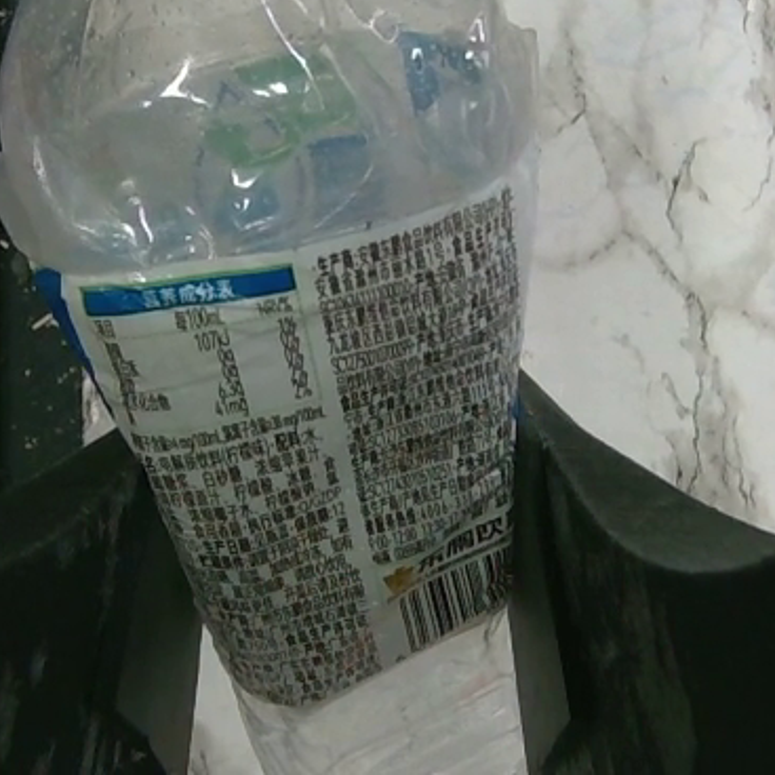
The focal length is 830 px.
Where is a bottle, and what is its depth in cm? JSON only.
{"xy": [260, 180], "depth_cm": 7.8}
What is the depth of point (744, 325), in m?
0.268
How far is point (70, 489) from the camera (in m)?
0.087
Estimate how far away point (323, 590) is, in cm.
10.0
